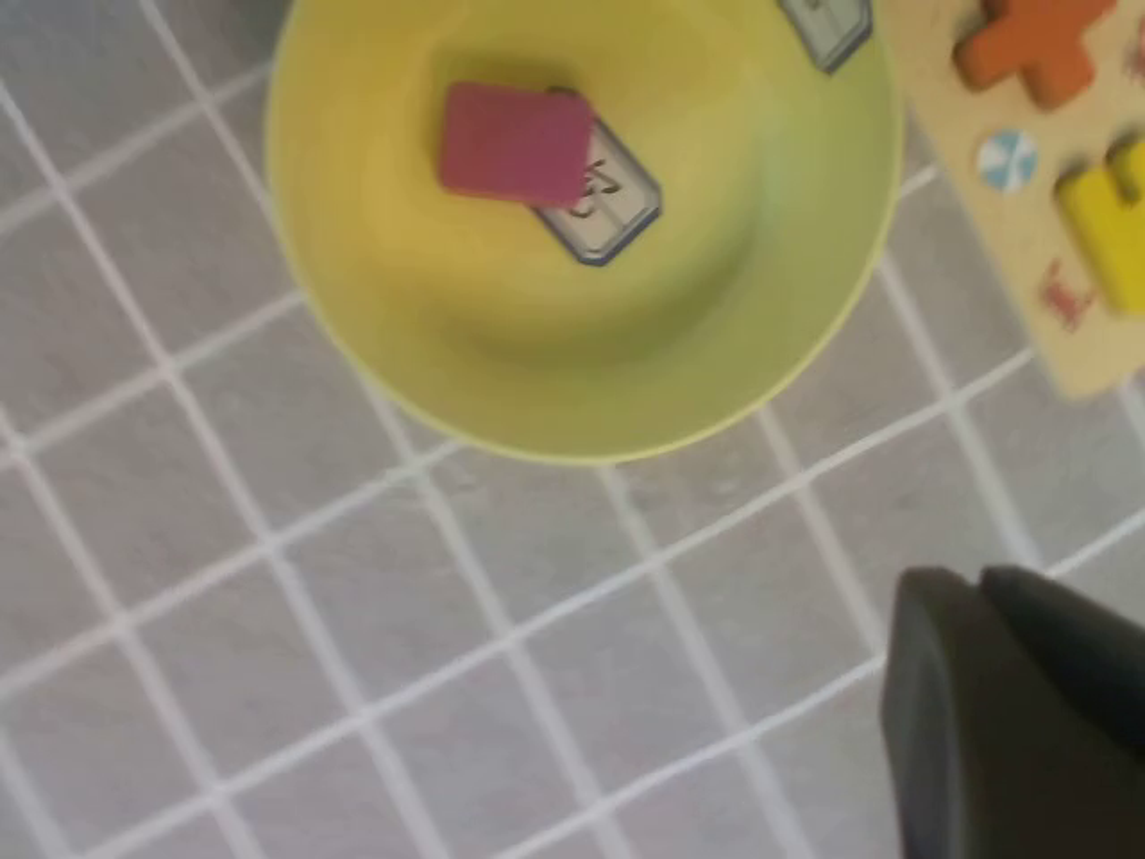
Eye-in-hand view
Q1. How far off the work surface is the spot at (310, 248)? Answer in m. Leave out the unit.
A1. 0.040

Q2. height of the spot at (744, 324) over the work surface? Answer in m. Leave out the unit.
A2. 0.021

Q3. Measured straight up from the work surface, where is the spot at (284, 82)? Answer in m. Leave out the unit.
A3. 0.044

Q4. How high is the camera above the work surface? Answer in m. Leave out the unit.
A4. 0.255

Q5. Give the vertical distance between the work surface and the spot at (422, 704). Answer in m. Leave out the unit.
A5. 0.000

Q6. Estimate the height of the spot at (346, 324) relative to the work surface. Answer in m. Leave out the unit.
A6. 0.041

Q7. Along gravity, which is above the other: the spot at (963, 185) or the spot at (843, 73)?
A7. spot at (843, 73)

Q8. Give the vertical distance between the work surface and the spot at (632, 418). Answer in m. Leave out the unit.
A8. 0.030

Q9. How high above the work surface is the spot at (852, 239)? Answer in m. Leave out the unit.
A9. 0.039

